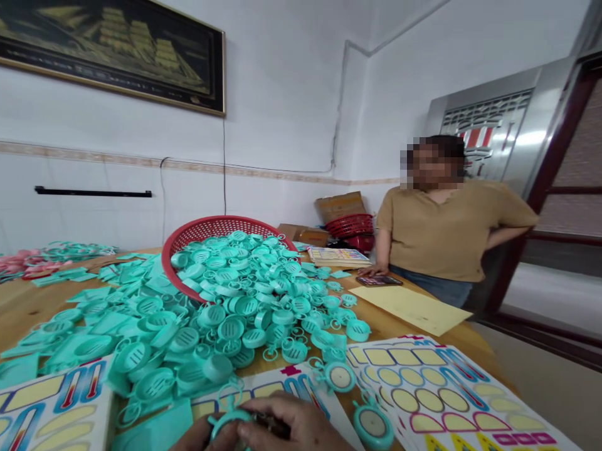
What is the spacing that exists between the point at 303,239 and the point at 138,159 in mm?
1361

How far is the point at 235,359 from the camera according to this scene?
338 millimetres

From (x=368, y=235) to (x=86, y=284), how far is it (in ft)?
6.606

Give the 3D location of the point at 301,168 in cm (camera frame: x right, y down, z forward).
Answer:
(0.4, -74.1, 197.5)

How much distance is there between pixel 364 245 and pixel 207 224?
5.498ft

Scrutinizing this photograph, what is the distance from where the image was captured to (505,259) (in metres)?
1.610

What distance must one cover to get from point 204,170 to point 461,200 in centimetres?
166.3

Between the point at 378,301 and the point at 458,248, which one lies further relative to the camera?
the point at 458,248

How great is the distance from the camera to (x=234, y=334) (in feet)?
1.193

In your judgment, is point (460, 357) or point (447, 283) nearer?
point (460, 357)

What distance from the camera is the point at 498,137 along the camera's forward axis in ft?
4.490

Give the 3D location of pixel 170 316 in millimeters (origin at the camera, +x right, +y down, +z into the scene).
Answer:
(-260, 240, 361)

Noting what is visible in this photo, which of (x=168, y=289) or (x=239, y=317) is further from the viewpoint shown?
(x=168, y=289)

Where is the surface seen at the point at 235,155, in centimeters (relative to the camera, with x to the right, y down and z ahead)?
(-54.7, -76.8, 162.1)

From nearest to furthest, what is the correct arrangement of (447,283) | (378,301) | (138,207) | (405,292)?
(378,301) → (405,292) → (447,283) → (138,207)

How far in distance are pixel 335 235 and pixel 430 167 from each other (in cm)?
127.4

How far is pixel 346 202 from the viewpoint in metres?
1.981

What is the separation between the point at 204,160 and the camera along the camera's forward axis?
1.464 m

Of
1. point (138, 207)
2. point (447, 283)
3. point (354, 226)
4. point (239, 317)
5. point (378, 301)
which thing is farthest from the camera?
point (354, 226)

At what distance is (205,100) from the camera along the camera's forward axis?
1.340 metres

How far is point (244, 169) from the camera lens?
1.675 m

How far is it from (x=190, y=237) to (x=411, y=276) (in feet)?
2.851

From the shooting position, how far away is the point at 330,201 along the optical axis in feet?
6.509
